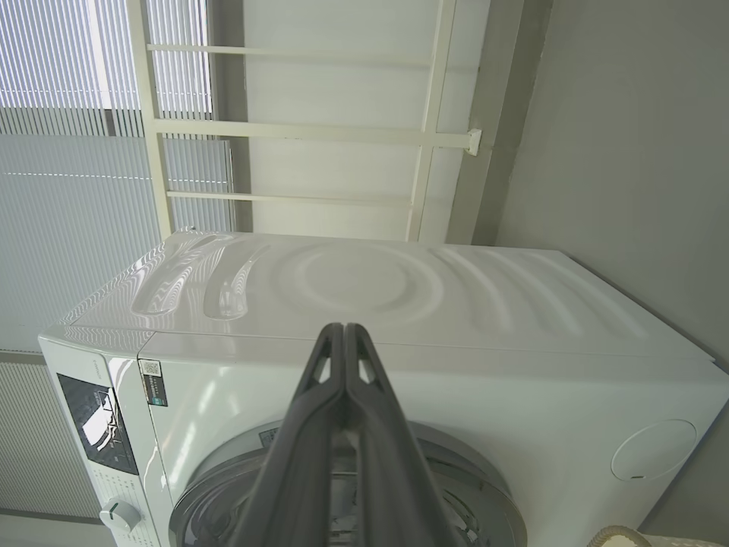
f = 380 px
Q: Calculate the distance from the surface at x=585, y=169 to the surface at x=105, y=21.
A: 1.218 m.
Q: In terms of distance from the camera, by what margin does the surface at x=377, y=61 exceed the surface at x=480, y=520?
A: 0.600 m.
Q: Work out how far the surface at x=360, y=22 is from the camera's viewpoint.
A: 0.968 m.
Q: How much further from the lens than the surface at x=585, y=169 is the surface at x=165, y=22?
A: 0.231 m.
Q: Depth reading at the surface at x=109, y=152?
A: 1.055 m.
